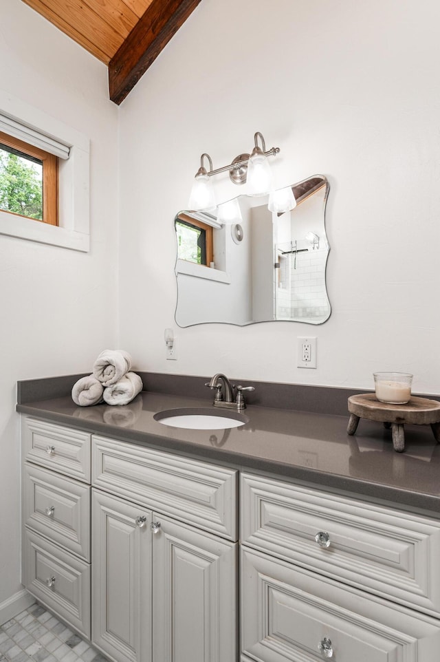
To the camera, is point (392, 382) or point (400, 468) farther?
point (392, 382)

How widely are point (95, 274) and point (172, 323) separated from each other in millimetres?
521

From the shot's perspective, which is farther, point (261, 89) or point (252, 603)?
point (261, 89)

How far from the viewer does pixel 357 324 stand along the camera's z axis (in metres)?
1.33

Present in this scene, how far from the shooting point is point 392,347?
1255 mm

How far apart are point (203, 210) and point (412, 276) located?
3.15 ft

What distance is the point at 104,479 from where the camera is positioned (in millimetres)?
1276

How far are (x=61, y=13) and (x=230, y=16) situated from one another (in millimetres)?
793

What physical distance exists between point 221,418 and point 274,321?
45 cm

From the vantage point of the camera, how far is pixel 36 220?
5.53 ft

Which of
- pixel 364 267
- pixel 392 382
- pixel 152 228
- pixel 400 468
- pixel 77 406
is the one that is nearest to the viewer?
pixel 400 468

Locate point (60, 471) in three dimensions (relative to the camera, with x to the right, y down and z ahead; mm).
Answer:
(-627, 551, 1427)

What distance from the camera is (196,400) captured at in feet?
5.59

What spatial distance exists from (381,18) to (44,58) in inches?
57.7

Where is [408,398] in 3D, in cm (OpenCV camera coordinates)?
(52, 19, 101)

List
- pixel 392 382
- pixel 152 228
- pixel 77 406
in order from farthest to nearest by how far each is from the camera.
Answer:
pixel 152 228, pixel 77 406, pixel 392 382

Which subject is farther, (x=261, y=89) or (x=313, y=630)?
(x=261, y=89)

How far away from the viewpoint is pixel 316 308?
4.62 feet

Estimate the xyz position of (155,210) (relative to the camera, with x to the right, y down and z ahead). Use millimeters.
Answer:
(-340, -635, 1925)

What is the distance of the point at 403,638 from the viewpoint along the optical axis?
0.72 meters

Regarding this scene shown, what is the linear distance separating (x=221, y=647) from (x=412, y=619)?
54 cm

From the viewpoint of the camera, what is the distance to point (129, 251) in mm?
2053

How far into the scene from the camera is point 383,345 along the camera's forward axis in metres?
1.27
